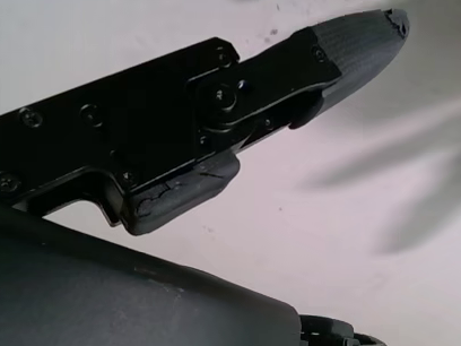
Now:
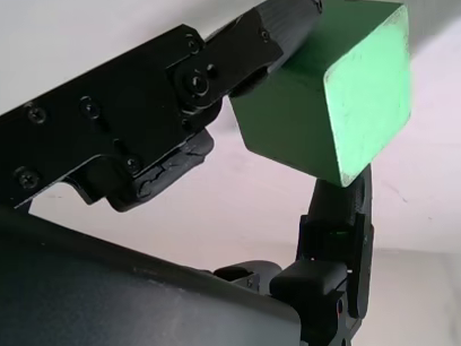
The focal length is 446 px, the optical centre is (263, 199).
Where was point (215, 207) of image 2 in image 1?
[353, 318]
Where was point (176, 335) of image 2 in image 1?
on the gripper
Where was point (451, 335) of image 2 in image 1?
out of view
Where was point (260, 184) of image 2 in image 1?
[400, 300]
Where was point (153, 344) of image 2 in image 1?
on the gripper
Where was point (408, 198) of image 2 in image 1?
out of view
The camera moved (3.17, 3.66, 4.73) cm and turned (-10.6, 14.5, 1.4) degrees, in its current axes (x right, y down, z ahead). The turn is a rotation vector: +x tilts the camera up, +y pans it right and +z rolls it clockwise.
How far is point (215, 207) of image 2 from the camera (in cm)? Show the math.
In image 1: (353, 318)
Lens distortion: small
Corrected for the turn = (353, 318) rotated by (10.6, -14.5, -1.4) degrees = (239, 230)
Disparity in x = 239 - 215 = 24 px
Pixels from centre = 239 - 263 = -24 px
Depth = (focal length * move right - pixels from centre * move ahead) / disparity = (446 * 3.17 - (-24) * 4.73) / 24 = (1413.82 - (-113.52)) / 24 = 1527.34 / 24 = 63.6 cm
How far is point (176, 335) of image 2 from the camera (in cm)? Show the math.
In image 1: it moves with the camera, so can't triangulate
Depth ≈ 7.1 cm
